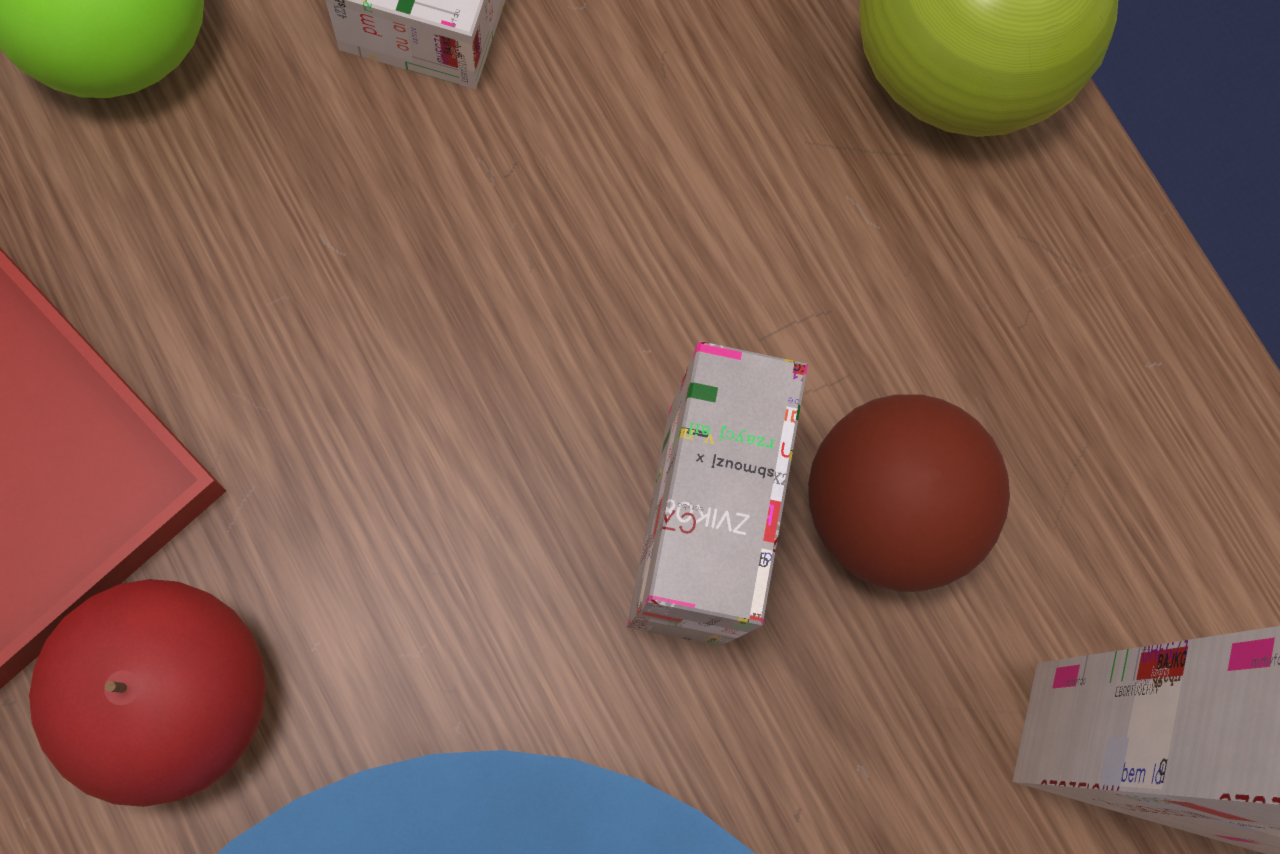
### From the camera's point of view, is the ball at pixel x=909, y=492 more than 0.2 m away? Format: JSON
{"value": true}

### So how far away from us is the point at x=1121, y=546 in this picture in m? Format: JSON
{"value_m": 0.439}

### Which is farther away in this picture, the point at x=473, y=85 or the box at pixel x=718, y=496? Format: JSON
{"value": "point at x=473, y=85"}

### In this image, which is closer: the point at x=16, y=791 or the point at x=1115, y=73? Format: JSON
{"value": "point at x=16, y=791"}

